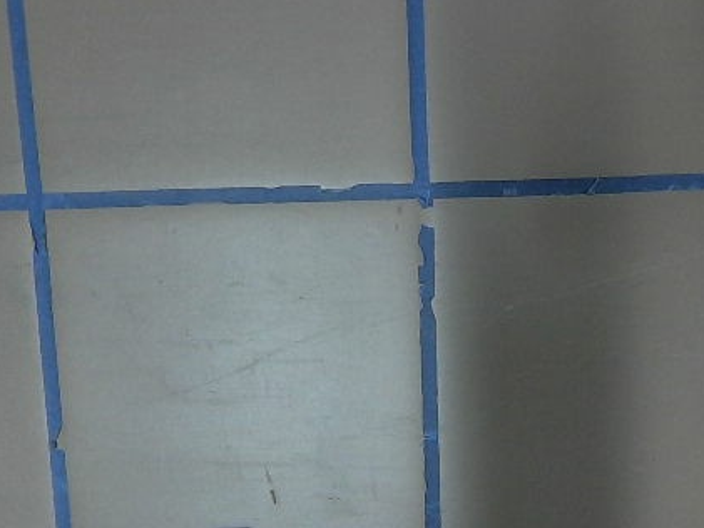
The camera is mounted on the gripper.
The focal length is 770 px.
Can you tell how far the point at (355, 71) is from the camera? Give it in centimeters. 46.6 cm.
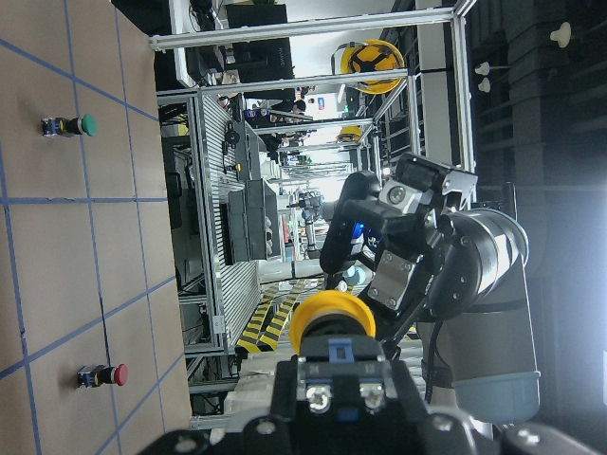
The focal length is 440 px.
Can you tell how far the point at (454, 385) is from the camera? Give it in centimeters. 40.5 cm.
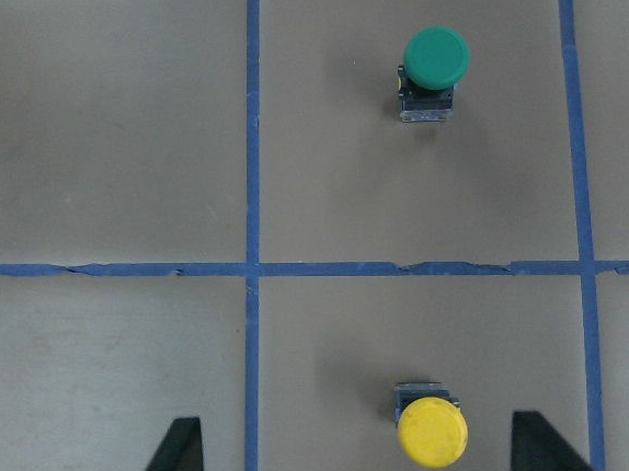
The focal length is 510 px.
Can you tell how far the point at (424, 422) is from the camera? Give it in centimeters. 27.7 cm.
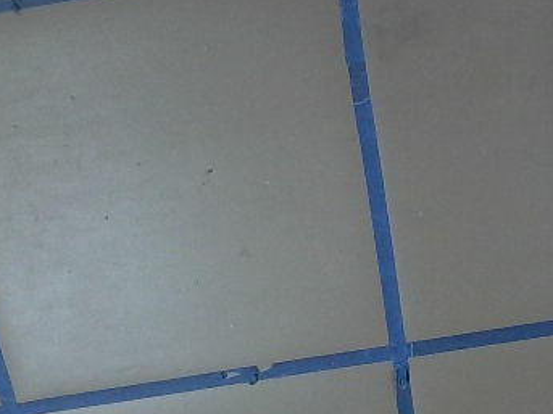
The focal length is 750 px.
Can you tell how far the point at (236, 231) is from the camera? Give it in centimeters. 44.9 cm.
